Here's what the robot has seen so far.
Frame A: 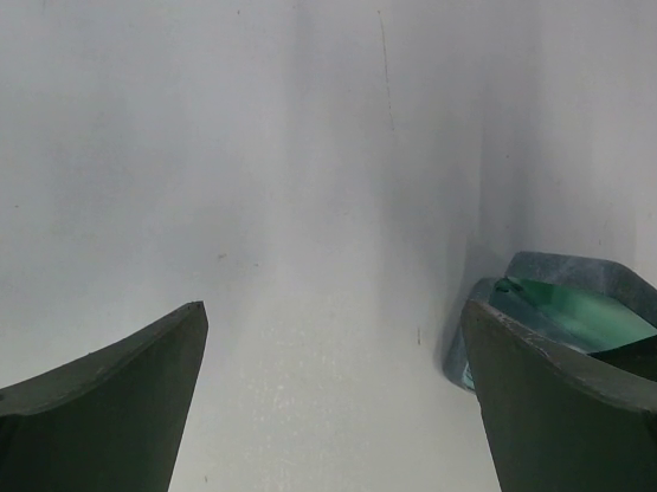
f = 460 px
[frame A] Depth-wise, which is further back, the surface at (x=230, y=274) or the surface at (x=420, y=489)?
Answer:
the surface at (x=420, y=489)
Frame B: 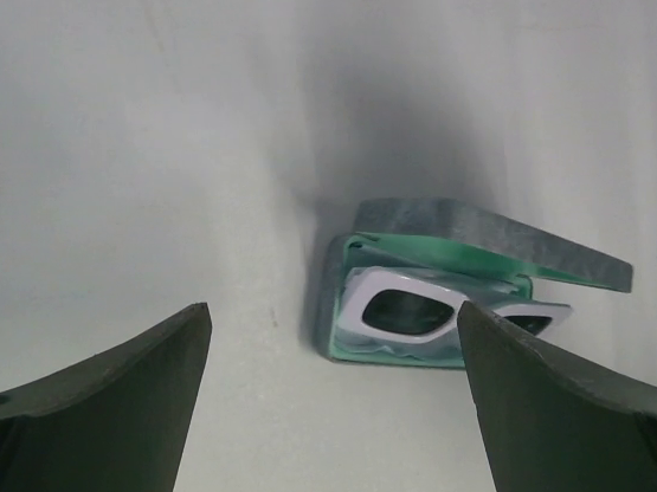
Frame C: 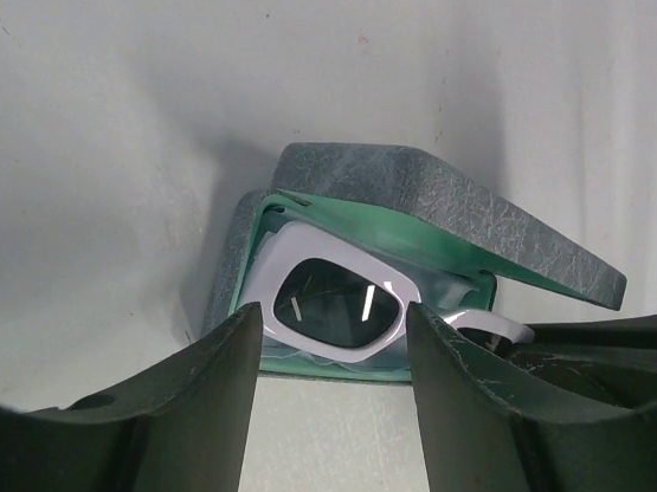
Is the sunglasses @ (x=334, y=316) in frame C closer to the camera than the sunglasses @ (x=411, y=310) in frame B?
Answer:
yes
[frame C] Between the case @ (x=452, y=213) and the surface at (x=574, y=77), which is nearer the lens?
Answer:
the case @ (x=452, y=213)
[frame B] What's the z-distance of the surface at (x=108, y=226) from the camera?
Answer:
7.4 inches
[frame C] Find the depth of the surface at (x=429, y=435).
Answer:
4.5 inches
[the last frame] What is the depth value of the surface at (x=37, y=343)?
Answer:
5.4 inches
